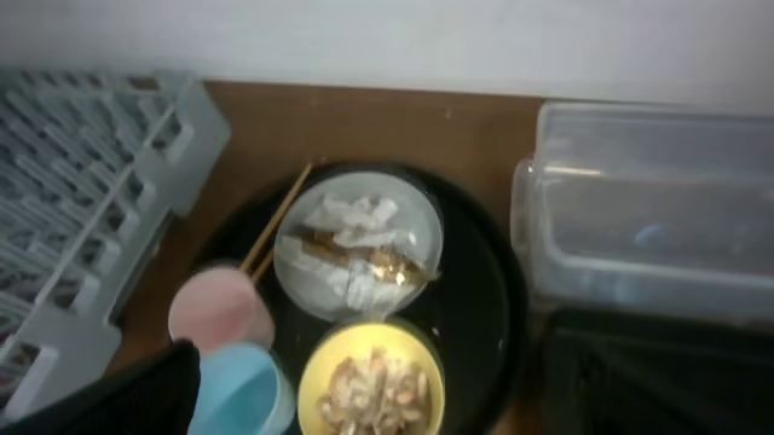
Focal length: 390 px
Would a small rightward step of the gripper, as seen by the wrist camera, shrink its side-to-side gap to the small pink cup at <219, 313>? No
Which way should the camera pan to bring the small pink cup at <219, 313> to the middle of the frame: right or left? Left
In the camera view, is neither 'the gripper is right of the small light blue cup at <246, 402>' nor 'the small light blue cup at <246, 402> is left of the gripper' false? Yes
